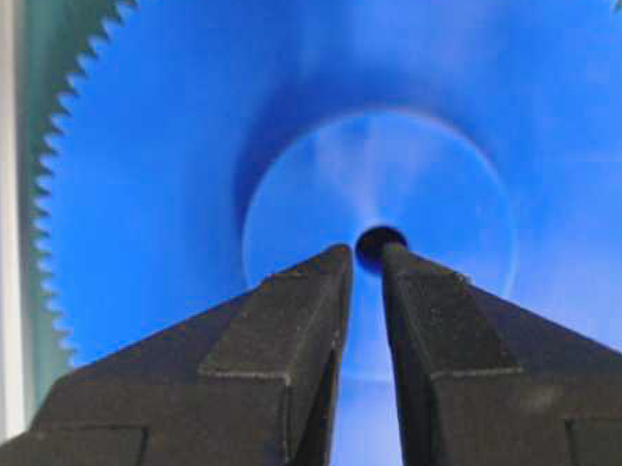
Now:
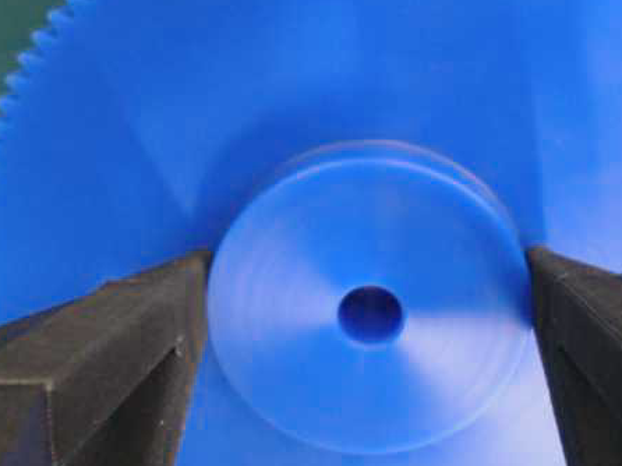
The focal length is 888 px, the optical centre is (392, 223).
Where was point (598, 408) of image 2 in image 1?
on the gripper
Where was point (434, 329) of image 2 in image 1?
out of view
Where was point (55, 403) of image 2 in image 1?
on the gripper
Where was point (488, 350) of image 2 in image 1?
out of view
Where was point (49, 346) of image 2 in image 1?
on the gripper
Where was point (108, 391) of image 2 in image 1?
on the gripper
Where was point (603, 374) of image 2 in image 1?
on the gripper
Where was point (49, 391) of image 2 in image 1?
on the gripper
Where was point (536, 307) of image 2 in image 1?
on the gripper
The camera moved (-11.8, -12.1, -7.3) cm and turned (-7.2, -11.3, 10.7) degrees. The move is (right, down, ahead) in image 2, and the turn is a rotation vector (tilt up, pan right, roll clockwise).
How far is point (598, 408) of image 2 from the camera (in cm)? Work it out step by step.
Match in image 1: it moves with the camera, so can't triangulate
Depth by eye ≈ 13.3 cm
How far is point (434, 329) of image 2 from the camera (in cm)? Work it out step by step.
Match in image 1: out of view, so can't triangulate
Depth by eye ≈ 16.5 cm
